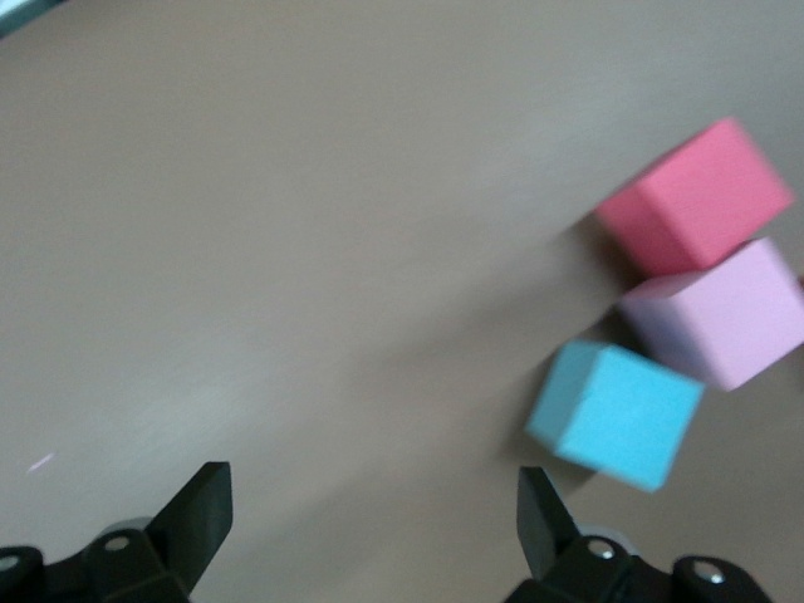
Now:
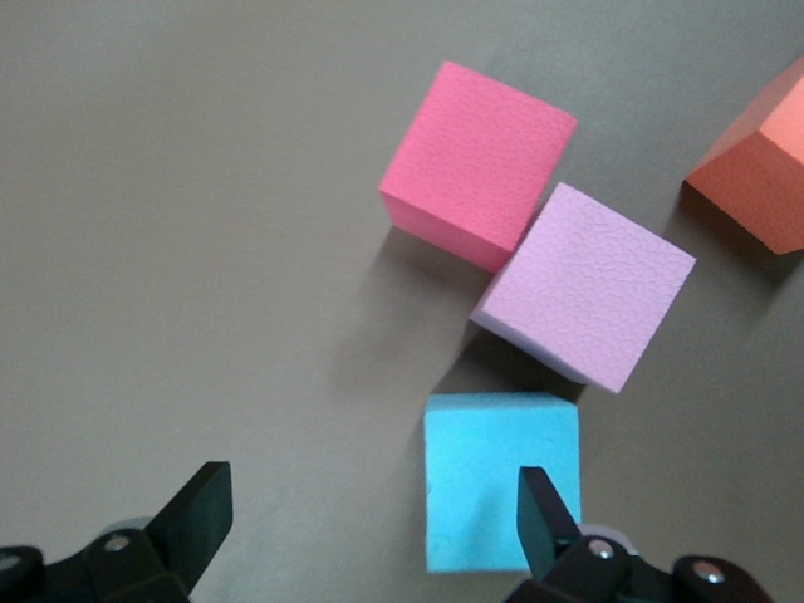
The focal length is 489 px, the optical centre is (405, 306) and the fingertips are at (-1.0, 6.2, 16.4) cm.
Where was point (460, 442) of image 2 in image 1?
[616, 378]
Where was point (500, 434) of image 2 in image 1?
[645, 384]
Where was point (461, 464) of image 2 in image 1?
[614, 392]
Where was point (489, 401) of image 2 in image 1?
[643, 361]
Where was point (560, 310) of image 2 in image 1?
[724, 320]
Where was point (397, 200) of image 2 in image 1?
[641, 195]
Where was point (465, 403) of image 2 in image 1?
[628, 356]
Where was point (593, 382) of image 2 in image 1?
[716, 376]
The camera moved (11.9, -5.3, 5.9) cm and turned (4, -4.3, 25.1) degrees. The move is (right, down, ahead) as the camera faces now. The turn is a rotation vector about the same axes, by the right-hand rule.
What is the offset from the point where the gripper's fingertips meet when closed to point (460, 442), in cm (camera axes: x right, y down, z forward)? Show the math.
Match in image 1: (616, 378)
Lens distortion: small
Without the rotation = (616, 378) rotated by (-4, 4.3, -25.1) degrees = (680, 306)
Disparity in x = 680 - 460 = 220 px
Pixels from centre = 680 - 405 = 275 px
Depth = (focal length × move right - pixels from centre × move ahead) / disparity = (489 × 11.9 - 275 × 5.9) / 220 = (5819.1 - 1622.5) / 220 = 4196.6 / 220 = 19.1 cm
Right of the camera = (x - centre x) × depth / focal length = (460 - 405) × 19.1 / 489 = 2.1 cm
Down from the camera = (y - centre y) × depth / focal length = (442 - 306) × 19.1 / 489 = 5.3 cm
Offset = (right, down, depth) - fingertips = (2.1, 5.3, 19.1) - (-1.0, 6.2, 16.4) = (3.1, -0.9, 2.7) cm
Between the fingers? no
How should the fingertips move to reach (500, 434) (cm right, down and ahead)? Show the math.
Match in image 1: (645, 384)
Lens distortion: small
Without the rotation = (645, 384) rotated by (-4, 4.3, -25.1) degrees = (712, 299)
Disparity in x = 712 - 500 = 212 px
Pixels from centre = 712 - 405 = 307 px
Depth = (focal length × move right - pixels from centre × move ahead) / disparity = (489 × 11.9 - 307 × 5.9) / 212 = (5819.1 - 1811.3) / 212 = 4007.8 / 212 = 18.9 cm
Right of the camera = (x - centre x) × depth / focal length = (500 - 405) × 18.9 / 489 = 3.7 cm
Down from the camera = (y - centre y) × depth / focal length = (434 - 306) × 18.9 / 489 = 4.9 cm
Offset = (right, down, depth) - fingertips = (3.7, 4.9, 18.9) - (-1.0, 6.2, 16.4) = (4.7, -1.3, 2.5) cm
Between the fingers? no
